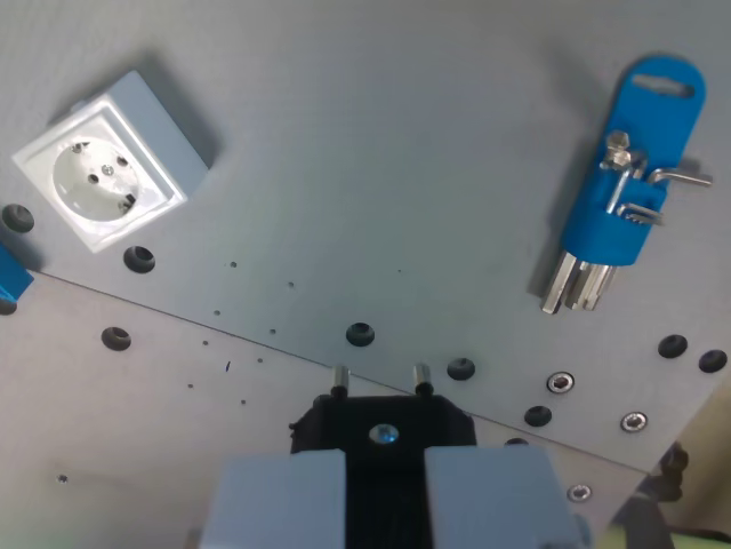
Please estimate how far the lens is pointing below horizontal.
62°
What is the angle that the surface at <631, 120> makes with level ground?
9°
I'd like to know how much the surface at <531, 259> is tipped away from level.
0°
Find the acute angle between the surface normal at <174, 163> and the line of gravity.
89°
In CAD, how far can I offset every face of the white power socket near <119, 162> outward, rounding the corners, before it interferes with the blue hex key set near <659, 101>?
19.6 cm
